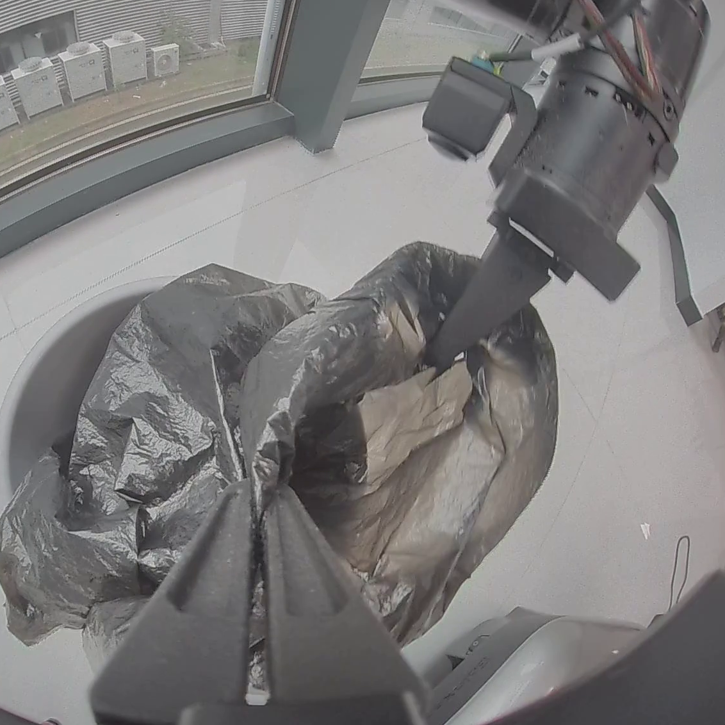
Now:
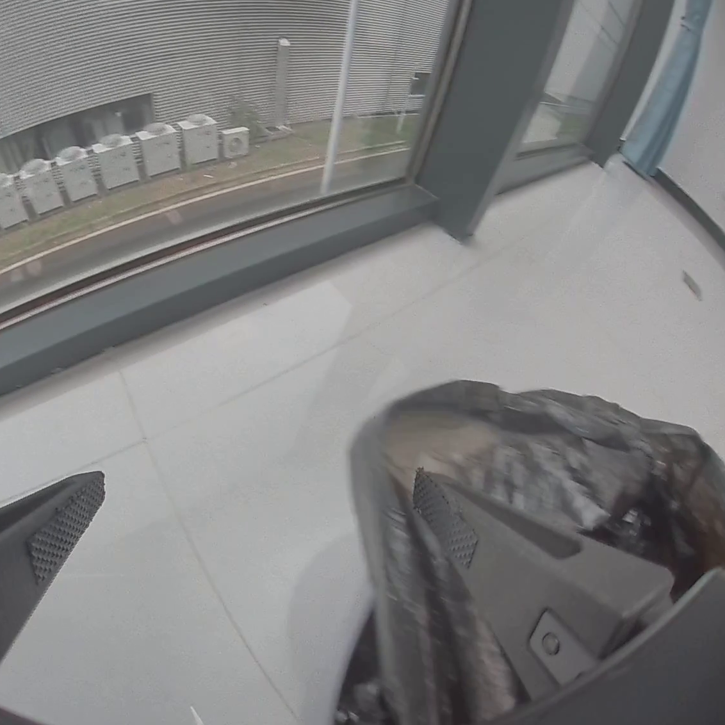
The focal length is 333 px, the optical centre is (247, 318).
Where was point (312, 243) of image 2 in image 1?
[159, 158]
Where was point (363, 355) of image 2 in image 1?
[195, 251]
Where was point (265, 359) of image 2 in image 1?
[112, 258]
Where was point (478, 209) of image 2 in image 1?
[326, 123]
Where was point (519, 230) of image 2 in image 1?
[387, 144]
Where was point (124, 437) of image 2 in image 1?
[2, 327]
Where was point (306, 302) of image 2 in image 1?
[153, 210]
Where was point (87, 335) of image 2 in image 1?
out of view
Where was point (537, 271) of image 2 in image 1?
[394, 181]
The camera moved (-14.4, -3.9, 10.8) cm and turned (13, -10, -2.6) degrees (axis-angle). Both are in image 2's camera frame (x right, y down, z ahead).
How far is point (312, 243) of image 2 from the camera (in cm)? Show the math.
In image 1: (159, 158)
Lens distortion: too large to triangulate
Estimated depth ≈ 50.5 cm
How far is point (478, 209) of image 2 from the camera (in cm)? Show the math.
In image 1: (326, 123)
Lens distortion: too large to triangulate
Estimated depth ≈ 53.4 cm
